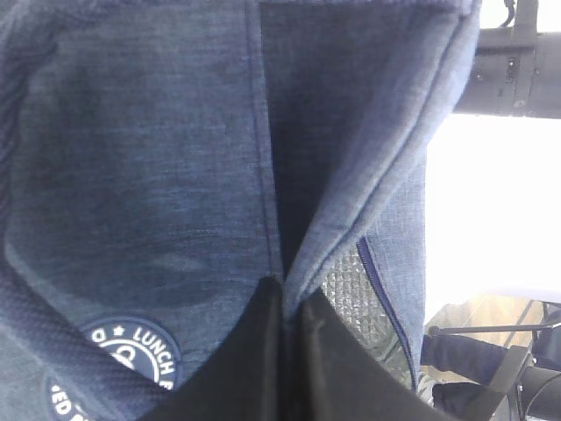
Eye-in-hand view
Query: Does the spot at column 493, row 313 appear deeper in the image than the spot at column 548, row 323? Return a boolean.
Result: True
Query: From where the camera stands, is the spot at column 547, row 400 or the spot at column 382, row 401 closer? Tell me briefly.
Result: The spot at column 382, row 401 is closer.
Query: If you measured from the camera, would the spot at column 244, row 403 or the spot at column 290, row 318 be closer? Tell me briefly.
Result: The spot at column 244, row 403, by the look of it.
